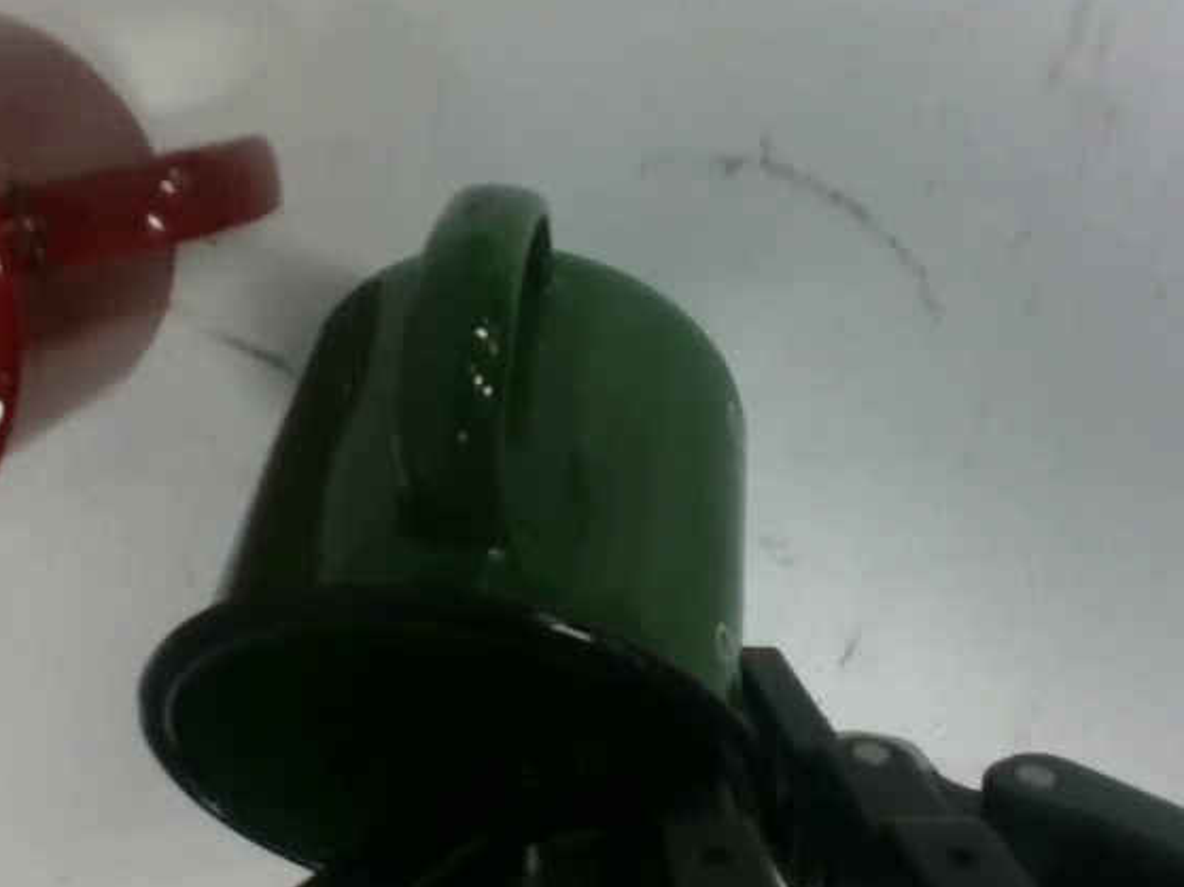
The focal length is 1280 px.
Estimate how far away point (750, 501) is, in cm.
28.0
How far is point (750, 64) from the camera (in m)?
0.253
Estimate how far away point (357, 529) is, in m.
0.135
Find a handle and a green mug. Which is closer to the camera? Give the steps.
Handle: at (192, 194), depth ≈ 21.2 cm
Green mug: at (427, 508), depth ≈ 13.1 cm
Depths: 13.1 < 21.2
Closer: green mug
